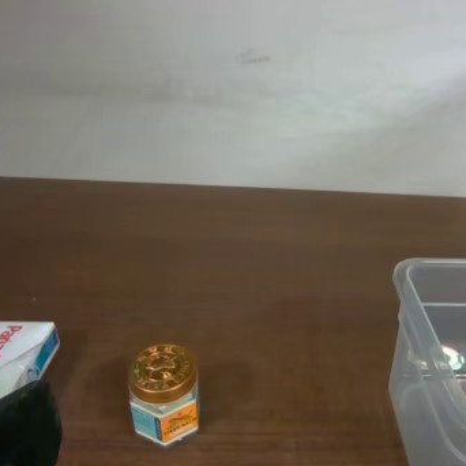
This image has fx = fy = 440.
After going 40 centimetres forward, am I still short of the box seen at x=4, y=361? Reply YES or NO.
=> NO.
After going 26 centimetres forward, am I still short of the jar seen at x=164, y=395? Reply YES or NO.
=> NO.
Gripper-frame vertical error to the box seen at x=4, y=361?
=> 0.119 metres down.
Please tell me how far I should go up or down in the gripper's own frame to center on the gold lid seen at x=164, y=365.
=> 0.107 metres down.
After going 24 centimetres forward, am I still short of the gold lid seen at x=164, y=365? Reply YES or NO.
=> NO.
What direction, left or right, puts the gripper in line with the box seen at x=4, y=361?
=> Left.
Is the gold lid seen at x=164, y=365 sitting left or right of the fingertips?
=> Left.
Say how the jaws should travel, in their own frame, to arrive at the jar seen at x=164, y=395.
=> 0.064 metres to the left, 0.114 metres down and 0.117 metres forward.
